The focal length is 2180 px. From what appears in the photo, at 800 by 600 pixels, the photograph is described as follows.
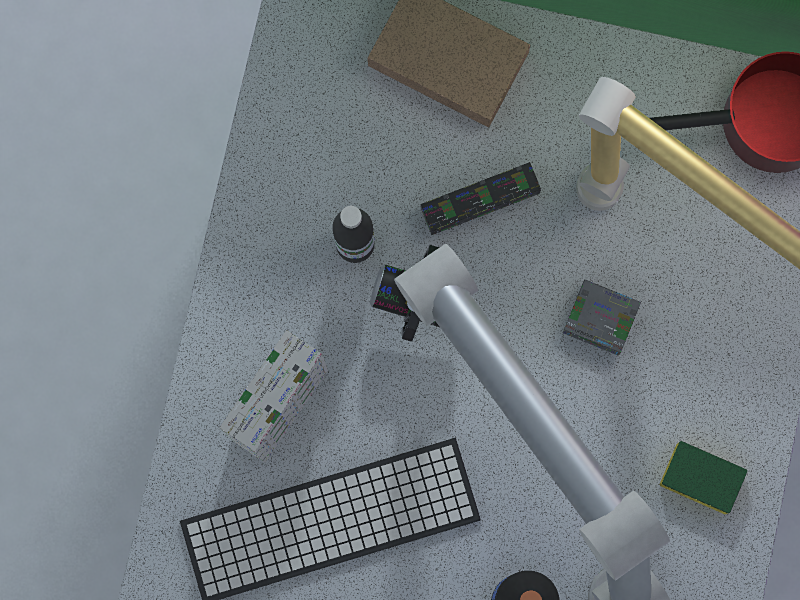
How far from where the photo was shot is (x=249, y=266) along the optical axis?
334.4cm

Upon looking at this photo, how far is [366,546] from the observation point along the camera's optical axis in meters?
3.264

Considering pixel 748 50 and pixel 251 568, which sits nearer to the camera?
pixel 251 568

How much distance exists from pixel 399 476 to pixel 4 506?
1.125 meters

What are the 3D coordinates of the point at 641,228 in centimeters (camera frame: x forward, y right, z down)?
(334.9, 37.1, -11.0)

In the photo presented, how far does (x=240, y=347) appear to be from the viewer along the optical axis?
3.326 metres

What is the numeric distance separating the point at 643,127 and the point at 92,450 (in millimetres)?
1624

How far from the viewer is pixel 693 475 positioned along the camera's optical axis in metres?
3.254

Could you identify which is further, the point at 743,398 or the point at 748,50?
the point at 748,50

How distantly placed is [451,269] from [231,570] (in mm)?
670

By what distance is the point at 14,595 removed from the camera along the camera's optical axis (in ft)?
13.412

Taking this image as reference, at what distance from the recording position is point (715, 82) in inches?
133.14

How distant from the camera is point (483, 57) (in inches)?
131.40

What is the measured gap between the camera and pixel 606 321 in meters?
3.290

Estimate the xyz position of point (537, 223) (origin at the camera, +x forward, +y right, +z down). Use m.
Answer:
(3.351, 0.211, -0.118)

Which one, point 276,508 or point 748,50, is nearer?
point 276,508

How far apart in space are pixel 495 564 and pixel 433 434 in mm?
217
